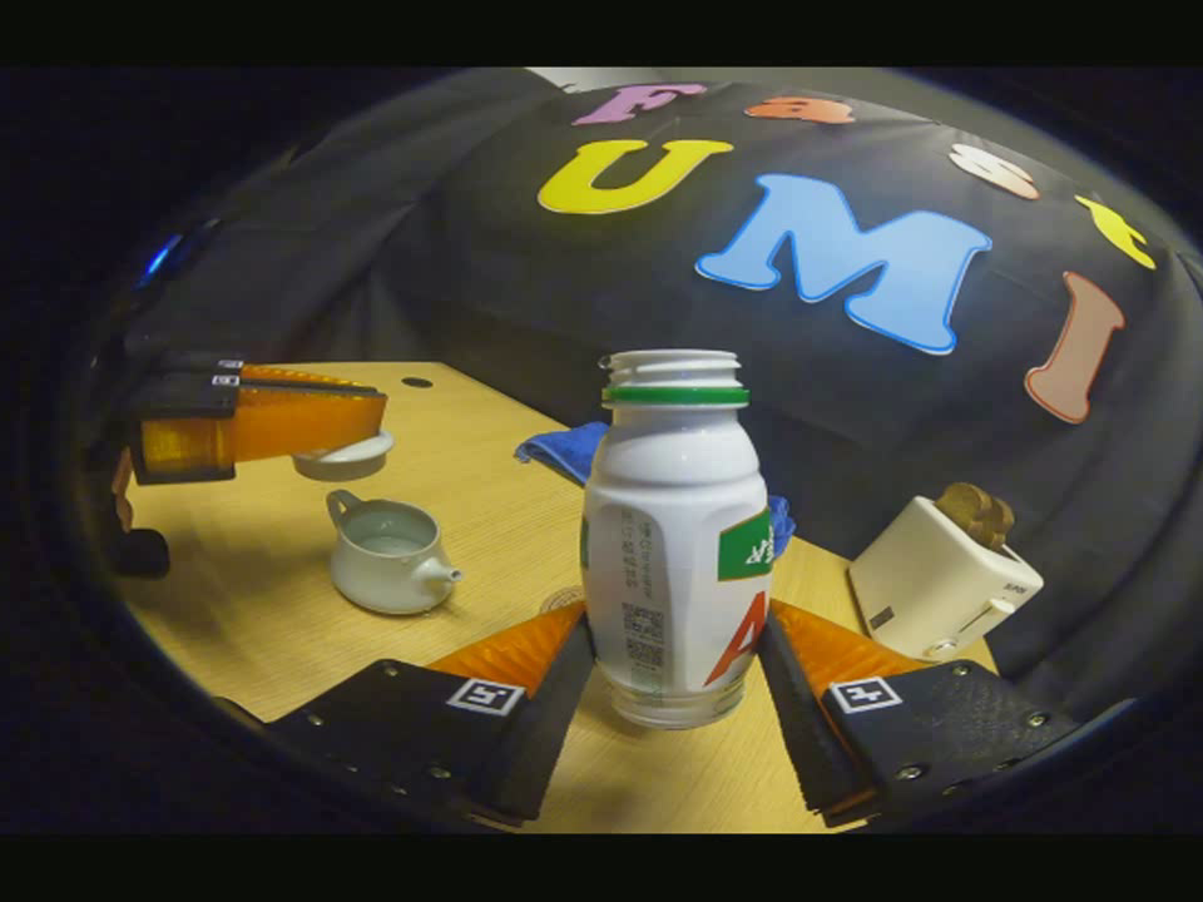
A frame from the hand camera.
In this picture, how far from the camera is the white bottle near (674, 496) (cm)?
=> The camera sees the white bottle near (674, 496) at a depth of 9.9 cm.
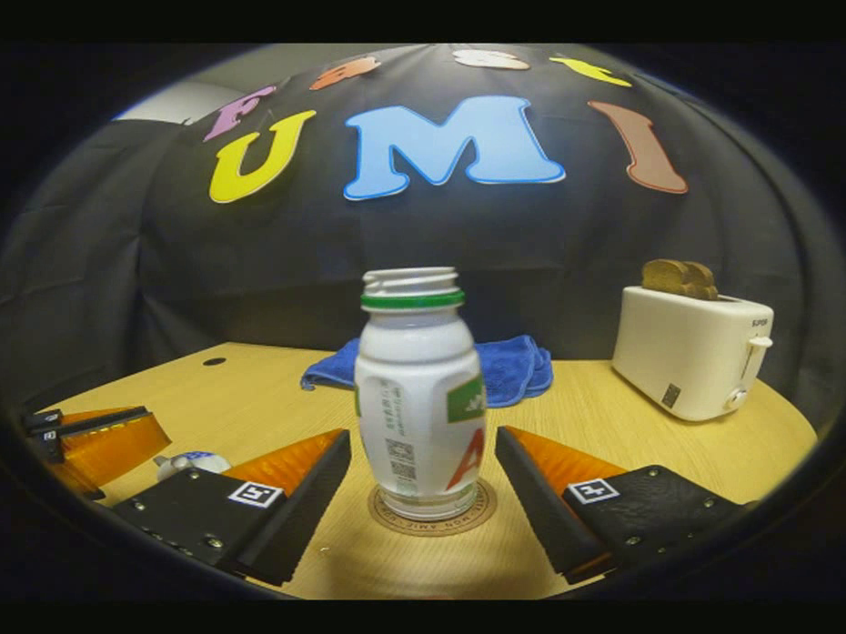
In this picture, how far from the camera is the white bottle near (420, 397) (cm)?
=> The camera sees the white bottle near (420, 397) at a depth of 11.0 cm.
